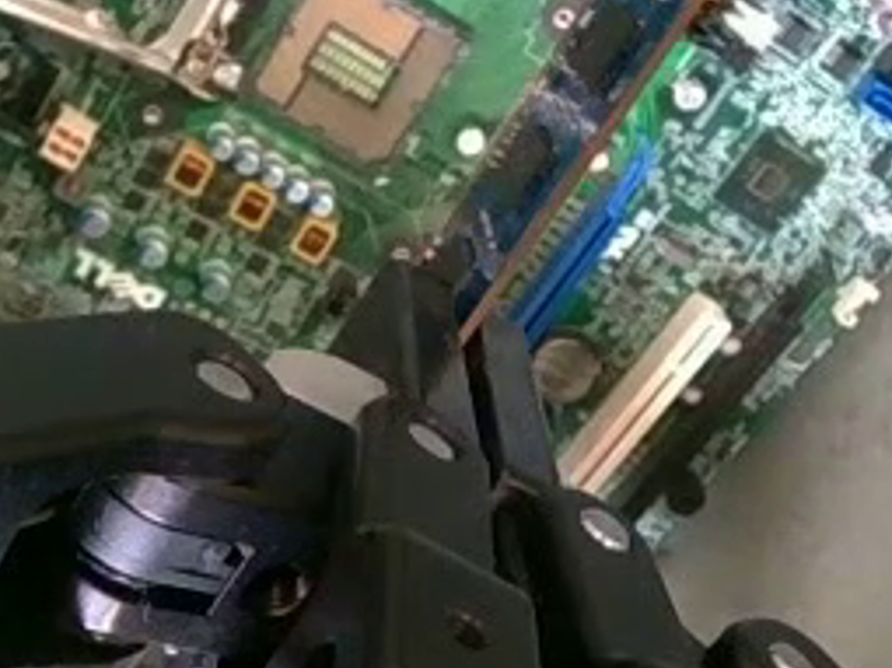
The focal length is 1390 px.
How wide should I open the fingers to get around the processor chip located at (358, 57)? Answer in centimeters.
I'd estimate 3.9cm.
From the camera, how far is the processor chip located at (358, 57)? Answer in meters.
I'd say 0.344m.
